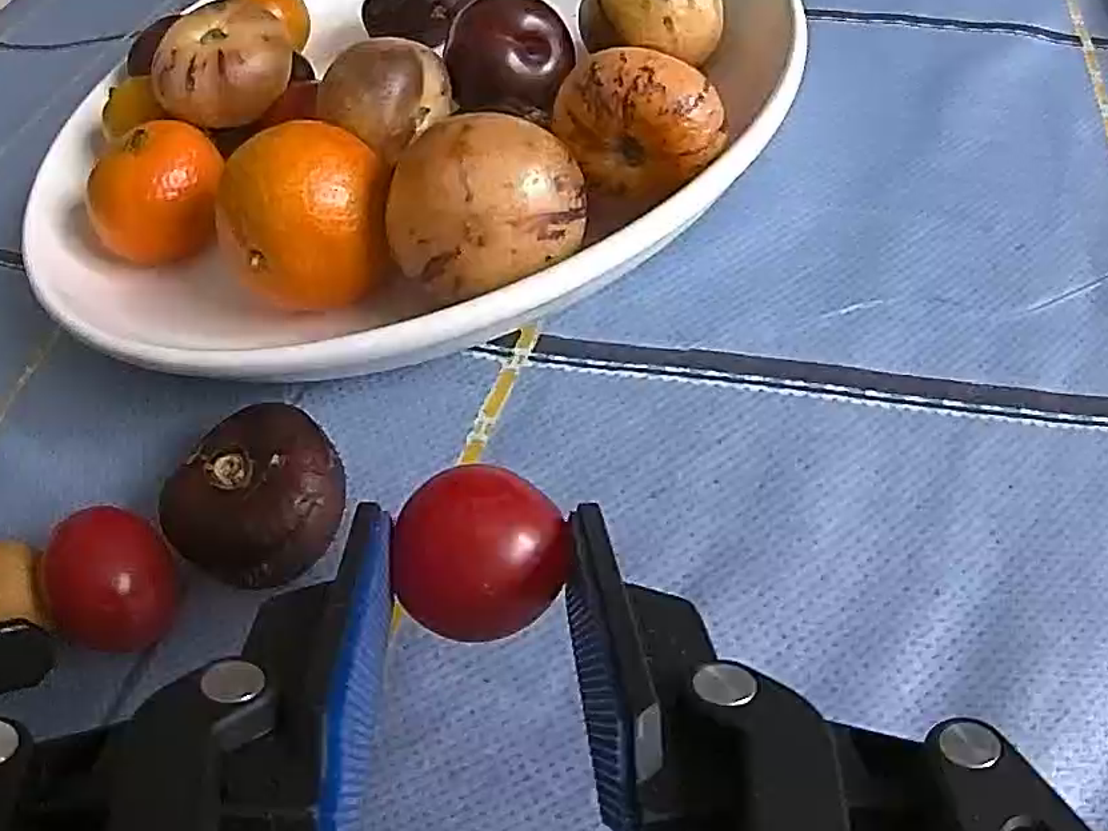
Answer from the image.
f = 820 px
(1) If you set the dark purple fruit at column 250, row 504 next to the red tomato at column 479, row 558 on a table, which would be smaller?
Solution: red tomato
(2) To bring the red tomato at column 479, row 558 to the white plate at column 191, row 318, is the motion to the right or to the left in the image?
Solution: left
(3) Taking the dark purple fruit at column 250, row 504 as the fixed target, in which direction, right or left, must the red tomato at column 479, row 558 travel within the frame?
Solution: left
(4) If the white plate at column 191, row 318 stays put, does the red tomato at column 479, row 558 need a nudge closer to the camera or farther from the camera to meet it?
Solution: farther
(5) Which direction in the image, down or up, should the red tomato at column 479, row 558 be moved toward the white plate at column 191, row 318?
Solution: up
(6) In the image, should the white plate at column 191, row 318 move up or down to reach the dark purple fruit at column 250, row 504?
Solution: down
